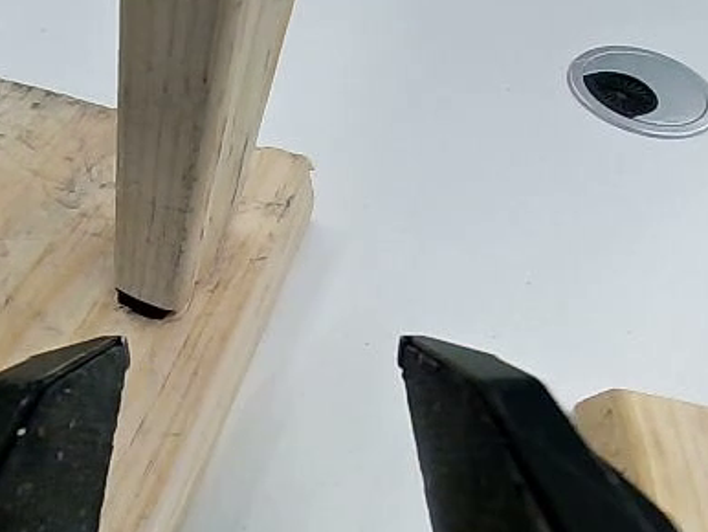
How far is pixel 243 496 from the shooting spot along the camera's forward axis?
0.134 meters

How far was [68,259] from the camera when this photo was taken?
0.139 metres

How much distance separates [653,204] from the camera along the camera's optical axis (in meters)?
0.224

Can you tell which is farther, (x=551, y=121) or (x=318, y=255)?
(x=551, y=121)

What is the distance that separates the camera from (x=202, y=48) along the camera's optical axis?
3.54 inches

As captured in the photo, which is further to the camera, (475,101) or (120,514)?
(475,101)

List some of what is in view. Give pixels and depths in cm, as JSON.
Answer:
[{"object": "spare leg", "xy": [690, 487], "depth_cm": 13.3}]

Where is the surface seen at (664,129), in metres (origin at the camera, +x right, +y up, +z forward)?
(0.121, 0.053, 0.251)

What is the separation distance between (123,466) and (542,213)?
16.5 cm

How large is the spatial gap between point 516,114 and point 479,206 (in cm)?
5.7

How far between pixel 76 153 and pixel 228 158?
0.246ft

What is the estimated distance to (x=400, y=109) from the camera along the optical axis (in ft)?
0.784

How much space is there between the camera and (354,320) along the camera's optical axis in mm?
173

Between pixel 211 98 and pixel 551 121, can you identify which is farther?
pixel 551 121

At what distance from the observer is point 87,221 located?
0.147 metres

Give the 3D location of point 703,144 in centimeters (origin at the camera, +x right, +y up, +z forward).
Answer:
(13.5, 4.6, 24.9)

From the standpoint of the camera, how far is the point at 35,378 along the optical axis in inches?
2.62

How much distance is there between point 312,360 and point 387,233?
0.187 ft
